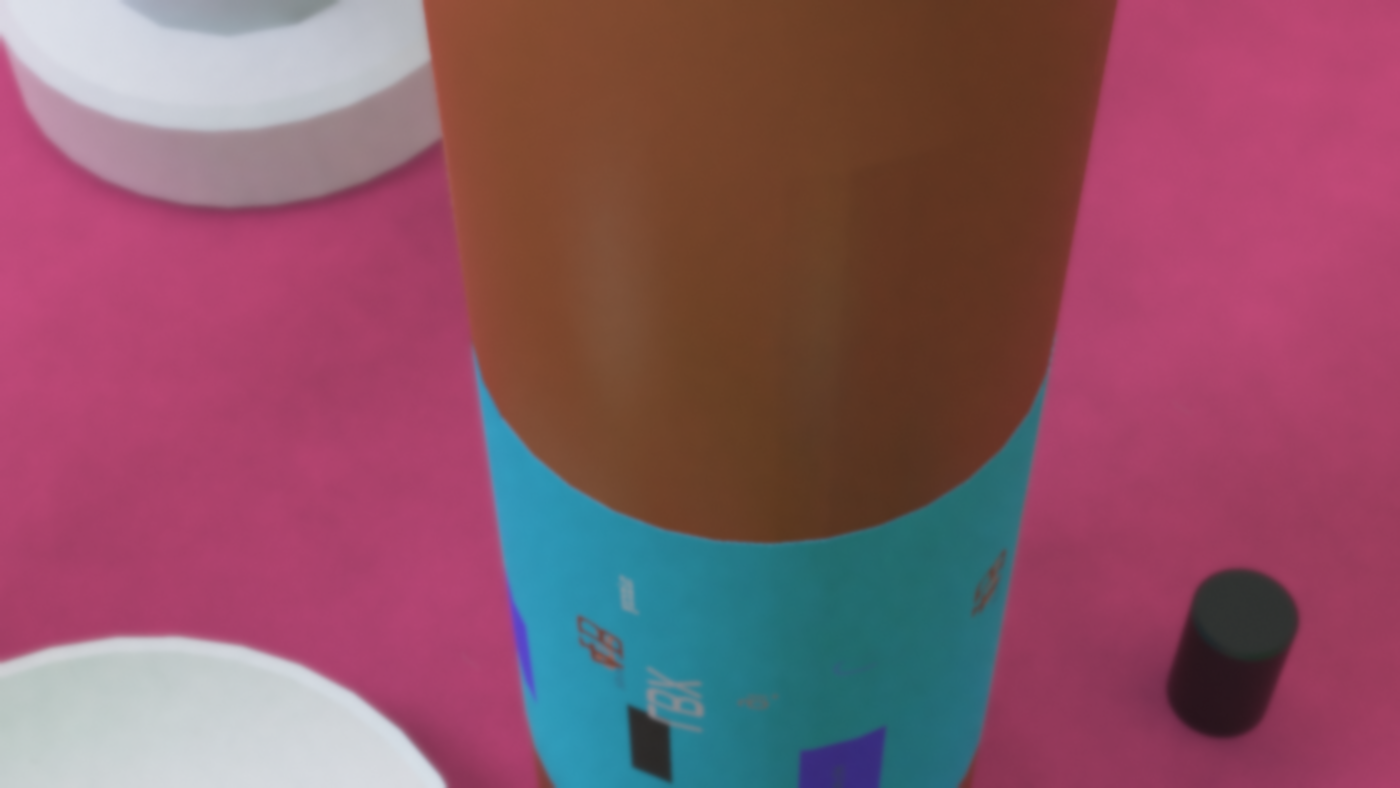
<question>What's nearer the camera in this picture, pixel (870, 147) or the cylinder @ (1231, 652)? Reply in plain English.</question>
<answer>I'd say pixel (870, 147).</answer>
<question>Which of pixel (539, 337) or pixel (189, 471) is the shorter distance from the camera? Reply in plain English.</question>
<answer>The closer one is pixel (539, 337).</answer>
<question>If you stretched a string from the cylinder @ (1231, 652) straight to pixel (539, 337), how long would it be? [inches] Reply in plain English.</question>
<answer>Around 7.9 inches.</answer>
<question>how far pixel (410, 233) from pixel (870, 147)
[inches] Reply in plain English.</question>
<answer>Somewhere around 12.3 inches.</answer>
